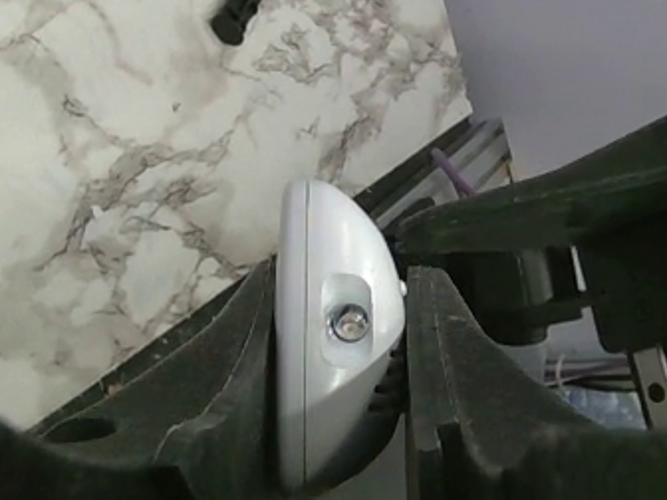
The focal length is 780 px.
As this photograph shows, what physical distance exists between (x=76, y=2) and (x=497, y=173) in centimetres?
52.7

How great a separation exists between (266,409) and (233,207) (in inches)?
15.39

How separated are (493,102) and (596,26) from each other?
134mm

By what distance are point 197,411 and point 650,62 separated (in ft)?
2.417

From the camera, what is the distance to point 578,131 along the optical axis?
780 millimetres

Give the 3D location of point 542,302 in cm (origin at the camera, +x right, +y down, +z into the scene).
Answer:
(12.6, 3.1, 46.2)

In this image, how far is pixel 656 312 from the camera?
0.751 feet

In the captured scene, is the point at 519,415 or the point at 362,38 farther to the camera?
the point at 362,38

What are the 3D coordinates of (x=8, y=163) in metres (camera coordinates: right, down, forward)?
(-0.142, -0.038, 0.348)

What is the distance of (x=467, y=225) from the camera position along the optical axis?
0.200 m

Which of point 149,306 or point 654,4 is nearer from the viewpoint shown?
point 149,306

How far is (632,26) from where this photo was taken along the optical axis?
0.713 meters

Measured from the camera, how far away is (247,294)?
0.410 feet

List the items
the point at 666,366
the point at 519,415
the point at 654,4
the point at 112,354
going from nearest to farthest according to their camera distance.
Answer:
the point at 519,415 < the point at 666,366 < the point at 112,354 < the point at 654,4

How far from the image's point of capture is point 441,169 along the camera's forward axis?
2.285 feet

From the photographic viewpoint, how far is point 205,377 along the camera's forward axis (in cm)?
9.5

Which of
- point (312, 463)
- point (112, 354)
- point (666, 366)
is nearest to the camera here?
point (312, 463)

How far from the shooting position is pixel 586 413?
935mm

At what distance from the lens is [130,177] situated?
40.5 centimetres

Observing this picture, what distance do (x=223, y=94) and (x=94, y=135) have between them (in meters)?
0.104

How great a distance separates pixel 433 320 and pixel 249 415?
3.9cm

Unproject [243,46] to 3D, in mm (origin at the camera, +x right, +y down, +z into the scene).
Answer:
(-57, -129, 489)

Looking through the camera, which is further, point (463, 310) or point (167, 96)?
point (167, 96)
